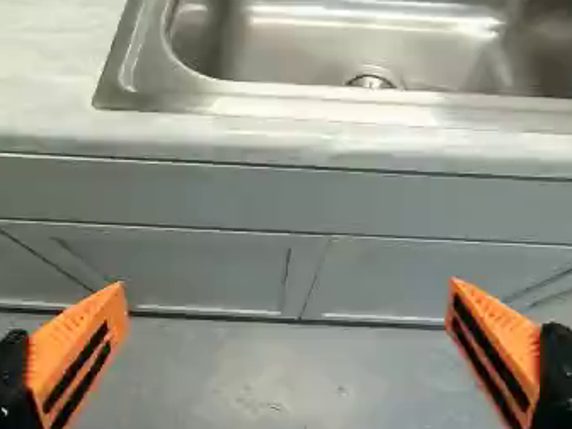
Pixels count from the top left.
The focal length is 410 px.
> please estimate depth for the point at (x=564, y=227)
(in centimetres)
49.0
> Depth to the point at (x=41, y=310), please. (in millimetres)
1066
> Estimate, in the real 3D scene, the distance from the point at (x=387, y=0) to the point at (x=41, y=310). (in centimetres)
108.9
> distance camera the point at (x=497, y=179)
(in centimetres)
38.8
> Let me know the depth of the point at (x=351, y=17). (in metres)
0.703
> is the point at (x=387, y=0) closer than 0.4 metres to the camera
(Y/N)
N
